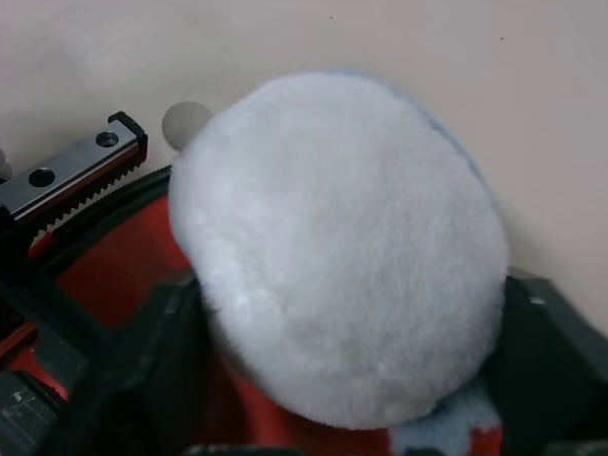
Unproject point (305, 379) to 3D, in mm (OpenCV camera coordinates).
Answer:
(0, 27, 70)

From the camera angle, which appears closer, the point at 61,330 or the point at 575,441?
the point at 575,441

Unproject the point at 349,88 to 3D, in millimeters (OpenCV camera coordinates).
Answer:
(9, -29, 85)

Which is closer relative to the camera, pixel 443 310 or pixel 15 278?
pixel 443 310

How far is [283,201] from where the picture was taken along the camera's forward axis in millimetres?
74

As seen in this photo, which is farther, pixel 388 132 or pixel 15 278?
pixel 15 278

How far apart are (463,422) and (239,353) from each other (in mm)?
48

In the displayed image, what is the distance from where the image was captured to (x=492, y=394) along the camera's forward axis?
0.081 m

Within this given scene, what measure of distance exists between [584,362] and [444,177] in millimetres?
39

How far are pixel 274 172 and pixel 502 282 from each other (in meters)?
0.050

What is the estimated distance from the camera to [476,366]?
79 mm

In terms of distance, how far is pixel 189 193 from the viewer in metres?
0.083

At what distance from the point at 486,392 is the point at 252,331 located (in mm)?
50

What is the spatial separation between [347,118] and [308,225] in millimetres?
24

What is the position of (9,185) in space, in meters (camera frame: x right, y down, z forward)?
(-0.084, -0.012, 0.110)

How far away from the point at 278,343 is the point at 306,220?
0.022 m

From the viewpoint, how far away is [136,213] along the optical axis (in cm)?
13.9

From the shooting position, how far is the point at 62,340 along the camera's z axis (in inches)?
4.01

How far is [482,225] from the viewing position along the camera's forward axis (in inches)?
3.15

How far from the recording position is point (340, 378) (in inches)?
2.76

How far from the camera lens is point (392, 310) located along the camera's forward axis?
0.072 meters
